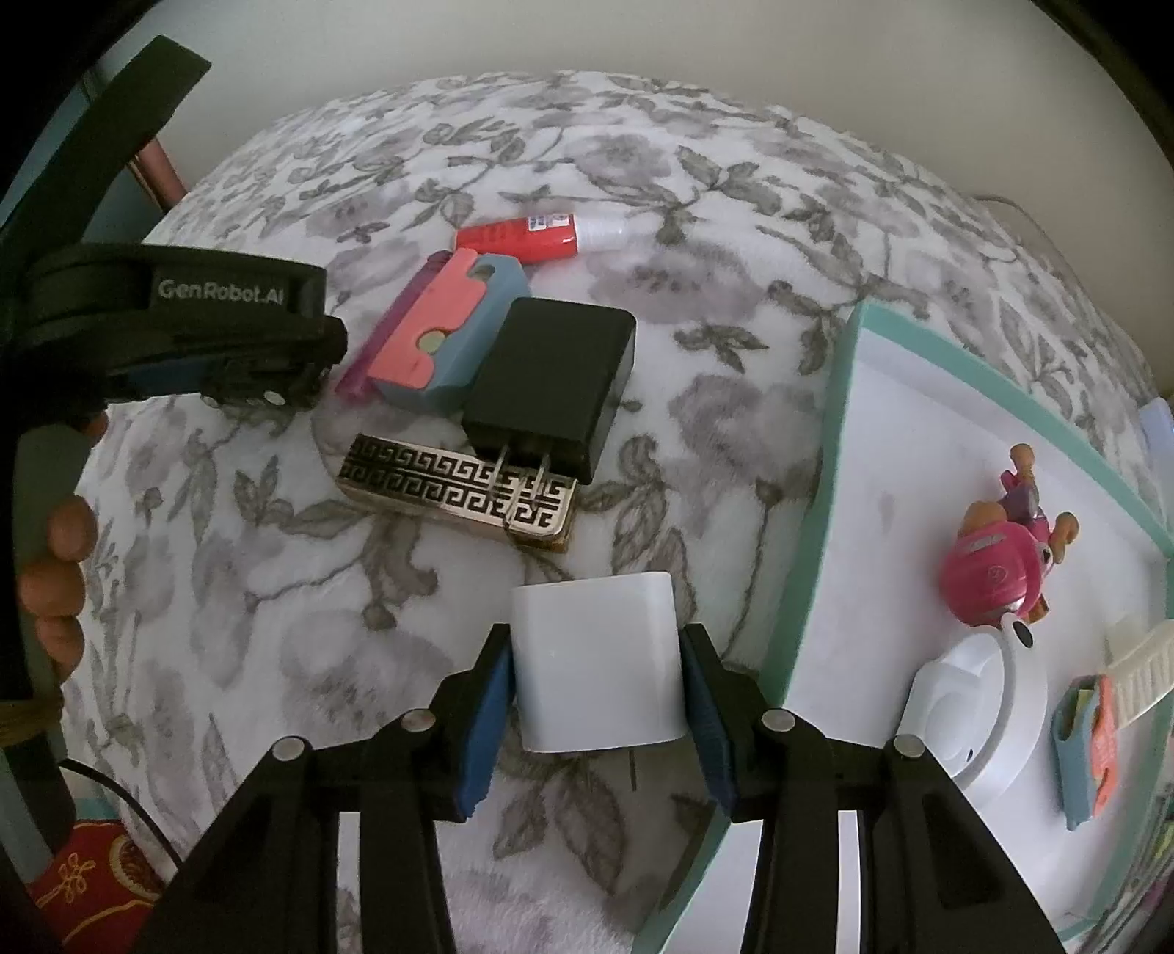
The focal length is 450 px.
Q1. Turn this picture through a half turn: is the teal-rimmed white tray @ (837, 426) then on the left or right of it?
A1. left

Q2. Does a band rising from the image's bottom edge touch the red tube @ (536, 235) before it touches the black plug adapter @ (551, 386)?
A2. no

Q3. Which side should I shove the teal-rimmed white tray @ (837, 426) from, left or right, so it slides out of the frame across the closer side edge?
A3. left

